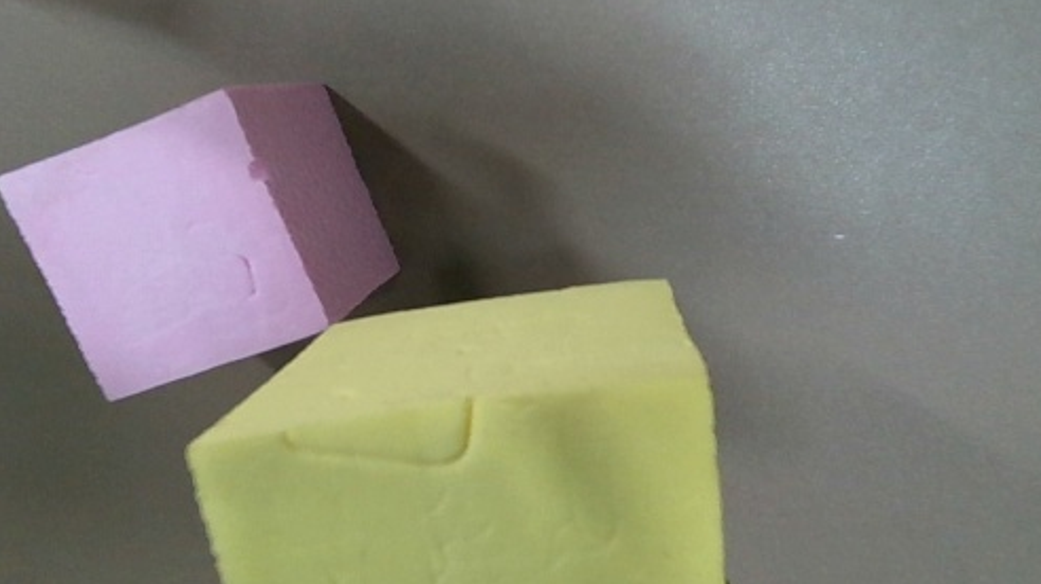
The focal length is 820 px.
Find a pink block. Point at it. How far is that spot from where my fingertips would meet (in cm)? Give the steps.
Where the fingertips would meet: at (524, 551), depth ≈ 16.4 cm
Pink block: at (204, 238), depth ≈ 18.8 cm
Ahead = object depth − fingertip depth = 18.8 − 16.4 = 2.4 cm
Right of the fingertips ≈ -7.6 cm
Down from the fingertips ≈ -6.3 cm
Distance = √(ahead² + right² + down²) = √(2.4² + (-7.6)² + (-6.3)²) = 10.2 cm
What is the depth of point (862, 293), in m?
0.234
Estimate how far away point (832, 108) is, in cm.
22.4
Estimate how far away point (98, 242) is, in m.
0.191
